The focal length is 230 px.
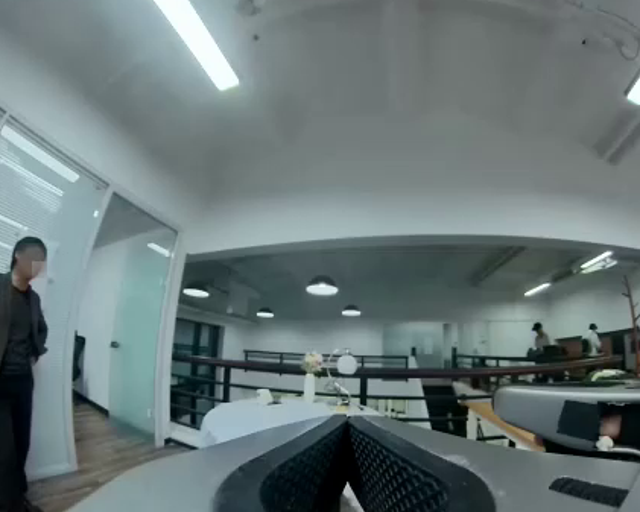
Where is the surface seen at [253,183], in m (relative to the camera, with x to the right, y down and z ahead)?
(-0.801, -0.889, 2.771)

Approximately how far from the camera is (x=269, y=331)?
24.735 ft

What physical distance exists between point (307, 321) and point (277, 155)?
18.654 feet

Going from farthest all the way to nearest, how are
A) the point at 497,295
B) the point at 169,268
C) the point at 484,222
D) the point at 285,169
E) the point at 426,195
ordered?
the point at 497,295
the point at 285,169
the point at 169,268
the point at 426,195
the point at 484,222

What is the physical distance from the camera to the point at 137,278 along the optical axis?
7.942 feet

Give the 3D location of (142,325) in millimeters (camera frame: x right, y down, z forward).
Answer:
(-1979, 677, 2149)

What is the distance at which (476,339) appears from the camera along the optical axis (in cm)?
602.0

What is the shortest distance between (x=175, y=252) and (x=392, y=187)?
2.386m

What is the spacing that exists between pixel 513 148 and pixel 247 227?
3032mm

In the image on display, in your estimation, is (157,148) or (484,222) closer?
(484,222)

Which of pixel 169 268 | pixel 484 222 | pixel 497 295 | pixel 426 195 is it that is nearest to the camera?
pixel 484 222

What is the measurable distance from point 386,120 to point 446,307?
5760mm

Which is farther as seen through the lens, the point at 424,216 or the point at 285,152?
the point at 285,152

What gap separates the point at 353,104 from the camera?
8.021 feet

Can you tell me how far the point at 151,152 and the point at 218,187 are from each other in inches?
37.51

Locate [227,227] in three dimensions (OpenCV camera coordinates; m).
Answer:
(-1.055, -0.349, 2.608)

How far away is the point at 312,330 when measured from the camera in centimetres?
723.2

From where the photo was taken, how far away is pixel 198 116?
241.7 centimetres

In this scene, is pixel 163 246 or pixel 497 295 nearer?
pixel 163 246

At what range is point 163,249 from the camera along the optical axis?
2.455m

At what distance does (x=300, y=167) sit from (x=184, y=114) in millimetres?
1453

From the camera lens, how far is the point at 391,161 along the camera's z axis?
2.308m

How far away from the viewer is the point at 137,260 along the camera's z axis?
2.472 m
